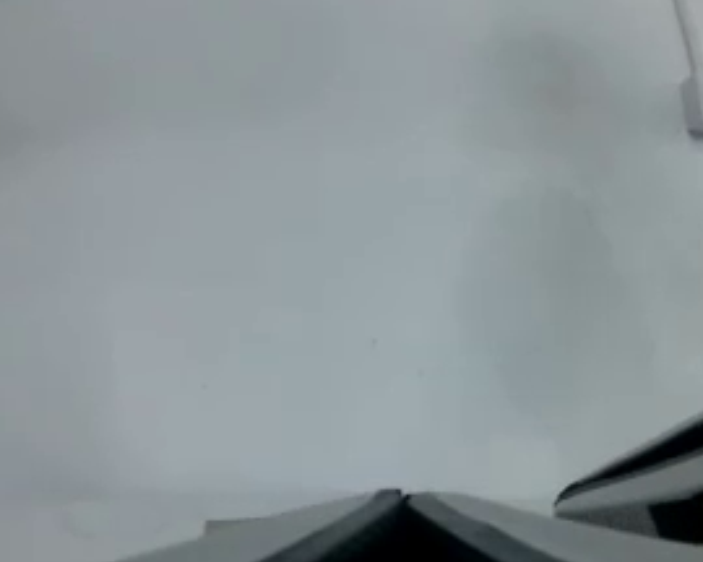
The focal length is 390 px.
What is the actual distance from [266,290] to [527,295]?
34.0cm

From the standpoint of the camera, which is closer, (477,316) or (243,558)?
(243,558)

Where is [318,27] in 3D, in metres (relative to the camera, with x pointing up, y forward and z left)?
(0.382, 0.545, 0.056)

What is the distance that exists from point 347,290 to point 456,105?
0.294 metres

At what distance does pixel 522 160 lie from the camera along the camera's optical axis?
48.9 cm

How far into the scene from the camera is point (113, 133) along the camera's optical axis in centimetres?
57.9

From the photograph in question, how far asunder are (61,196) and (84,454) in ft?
1.347

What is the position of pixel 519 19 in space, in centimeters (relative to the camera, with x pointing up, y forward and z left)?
(40.0, 50.4, -24.1)

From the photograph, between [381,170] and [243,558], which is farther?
[381,170]

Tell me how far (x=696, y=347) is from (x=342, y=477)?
532mm

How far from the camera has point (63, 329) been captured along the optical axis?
1.819 feet

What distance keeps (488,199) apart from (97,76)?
0.676 meters

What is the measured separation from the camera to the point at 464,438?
46.7 centimetres

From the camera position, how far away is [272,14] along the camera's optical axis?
559 millimetres

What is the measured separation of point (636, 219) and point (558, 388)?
26.2 cm

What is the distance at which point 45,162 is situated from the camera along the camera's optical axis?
59.2 cm

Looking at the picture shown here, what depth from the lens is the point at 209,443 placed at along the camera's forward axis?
50.7 cm

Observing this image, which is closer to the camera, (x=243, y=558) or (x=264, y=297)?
(x=243, y=558)

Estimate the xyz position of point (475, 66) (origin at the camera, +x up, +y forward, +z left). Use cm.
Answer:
(30.9, 50.7, -16.8)

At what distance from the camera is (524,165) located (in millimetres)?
488

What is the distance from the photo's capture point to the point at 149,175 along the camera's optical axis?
1.838ft
